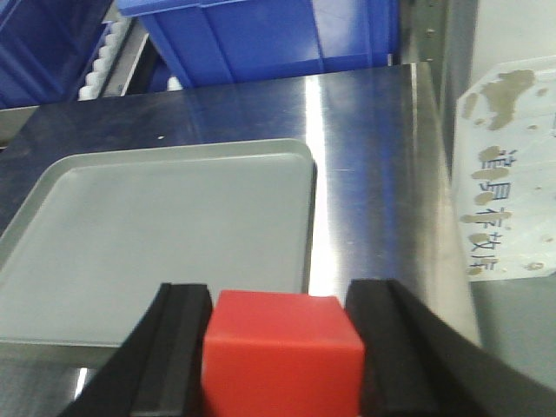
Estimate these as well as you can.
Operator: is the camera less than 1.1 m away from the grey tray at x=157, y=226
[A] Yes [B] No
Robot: A
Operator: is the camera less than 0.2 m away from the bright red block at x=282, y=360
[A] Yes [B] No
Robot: A
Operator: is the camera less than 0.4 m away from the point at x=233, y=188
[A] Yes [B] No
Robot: B
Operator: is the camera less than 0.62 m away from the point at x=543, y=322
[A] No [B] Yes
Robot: A
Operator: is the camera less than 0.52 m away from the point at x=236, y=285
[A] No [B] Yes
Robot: B
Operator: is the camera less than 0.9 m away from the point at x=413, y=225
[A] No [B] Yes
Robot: B
